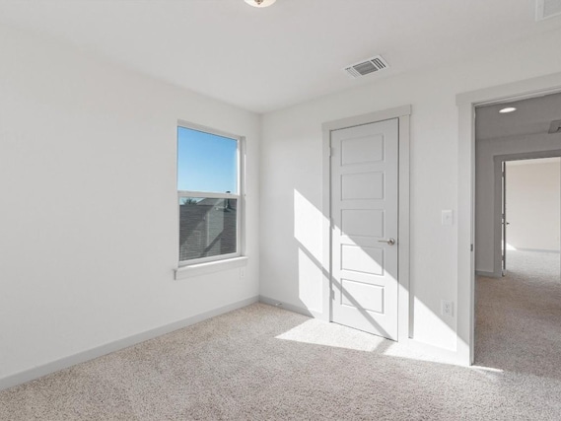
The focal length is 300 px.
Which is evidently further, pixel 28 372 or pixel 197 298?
pixel 197 298

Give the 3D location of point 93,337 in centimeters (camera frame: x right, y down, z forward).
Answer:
(-158, 108, 262)

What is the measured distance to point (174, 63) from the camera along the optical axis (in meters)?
2.70

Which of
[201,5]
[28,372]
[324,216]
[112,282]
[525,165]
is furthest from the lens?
[525,165]

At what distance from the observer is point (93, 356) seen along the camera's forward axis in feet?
8.56

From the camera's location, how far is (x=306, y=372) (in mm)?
2346

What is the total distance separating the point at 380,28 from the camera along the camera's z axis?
6.98 ft

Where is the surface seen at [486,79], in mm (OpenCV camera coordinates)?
(1660, -1055, 2369)

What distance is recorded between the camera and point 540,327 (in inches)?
121

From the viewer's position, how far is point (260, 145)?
4103mm

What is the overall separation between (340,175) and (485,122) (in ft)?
9.50

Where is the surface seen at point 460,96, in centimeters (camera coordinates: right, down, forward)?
(151, -95, 246)

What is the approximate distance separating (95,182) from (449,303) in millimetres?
3187

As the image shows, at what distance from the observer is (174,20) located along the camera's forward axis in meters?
2.09

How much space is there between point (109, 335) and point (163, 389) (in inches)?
35.3

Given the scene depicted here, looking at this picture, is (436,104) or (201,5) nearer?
(201,5)

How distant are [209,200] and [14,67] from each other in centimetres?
198

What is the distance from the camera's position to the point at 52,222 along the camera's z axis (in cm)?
241

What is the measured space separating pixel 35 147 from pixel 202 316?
2218mm

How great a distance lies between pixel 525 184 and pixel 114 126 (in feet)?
35.2

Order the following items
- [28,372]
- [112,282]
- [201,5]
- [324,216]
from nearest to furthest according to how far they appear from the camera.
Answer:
[201,5] → [28,372] → [112,282] → [324,216]

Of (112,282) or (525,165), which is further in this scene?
(525,165)

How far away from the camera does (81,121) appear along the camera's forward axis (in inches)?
101
